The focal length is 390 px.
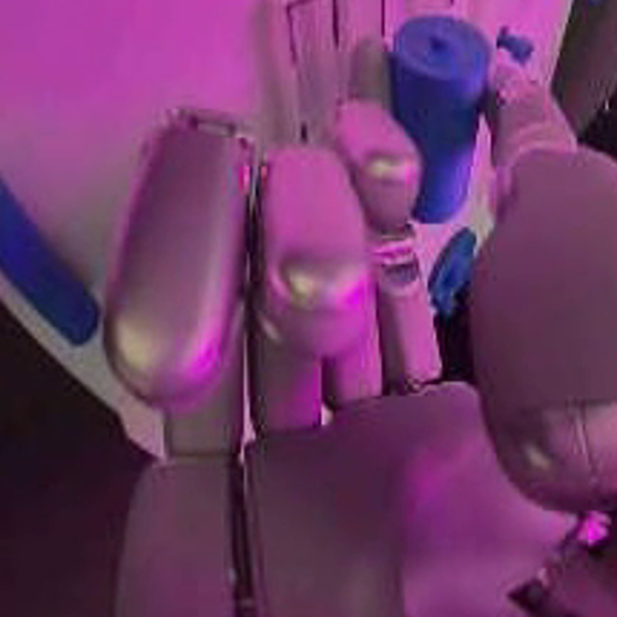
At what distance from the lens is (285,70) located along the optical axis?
130mm

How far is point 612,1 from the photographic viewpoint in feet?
0.867

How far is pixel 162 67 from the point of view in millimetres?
106

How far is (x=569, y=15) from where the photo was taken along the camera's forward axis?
22.3 cm

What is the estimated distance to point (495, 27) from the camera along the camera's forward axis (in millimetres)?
172

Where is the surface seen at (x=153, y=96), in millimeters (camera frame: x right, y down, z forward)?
(-50, -47, 110)

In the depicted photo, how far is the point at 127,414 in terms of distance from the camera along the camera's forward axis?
177mm

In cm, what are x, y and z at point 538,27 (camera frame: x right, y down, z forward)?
(15.4, -15.3, 19.9)

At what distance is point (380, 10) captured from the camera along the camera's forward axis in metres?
0.113

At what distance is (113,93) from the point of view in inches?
4.03

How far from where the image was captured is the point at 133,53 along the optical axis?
9.8 centimetres

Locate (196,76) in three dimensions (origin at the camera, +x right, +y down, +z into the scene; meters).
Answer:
(-0.039, -0.055, 0.113)
